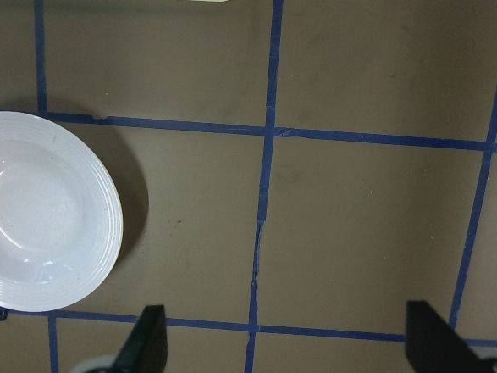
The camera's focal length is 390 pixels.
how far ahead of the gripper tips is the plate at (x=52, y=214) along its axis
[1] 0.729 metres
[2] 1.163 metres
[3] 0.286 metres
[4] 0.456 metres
[3] 0.286 metres
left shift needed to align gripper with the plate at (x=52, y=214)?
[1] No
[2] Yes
[2] Yes
